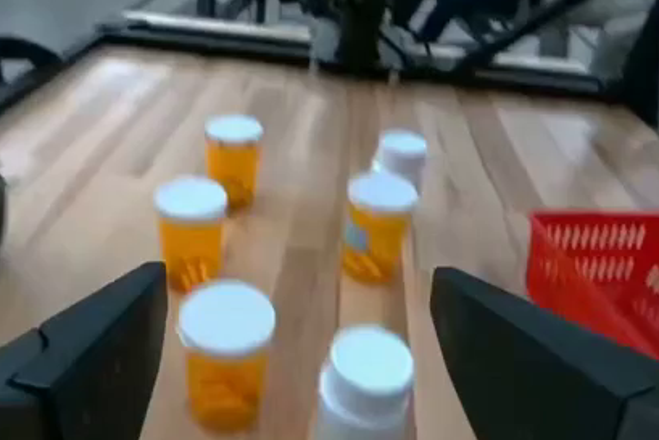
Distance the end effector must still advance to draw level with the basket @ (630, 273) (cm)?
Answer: 23.0 centimeters
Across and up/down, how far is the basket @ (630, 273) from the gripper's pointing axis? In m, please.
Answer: right by 0.250 meters, down by 0.115 meters
